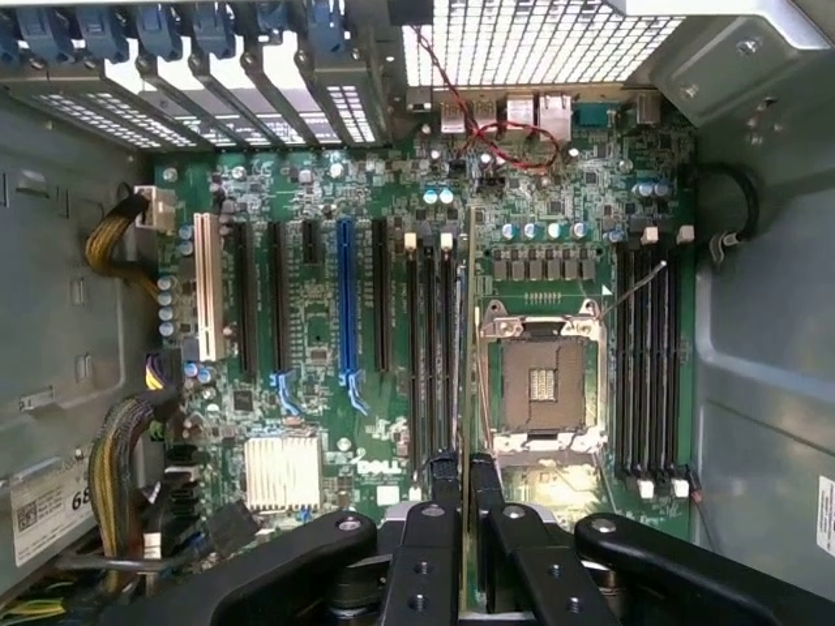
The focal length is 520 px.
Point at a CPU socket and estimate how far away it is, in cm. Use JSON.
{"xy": [543, 386], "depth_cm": 30.7}
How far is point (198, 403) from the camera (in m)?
0.313
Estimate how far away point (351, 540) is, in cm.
9.6
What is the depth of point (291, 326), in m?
0.309
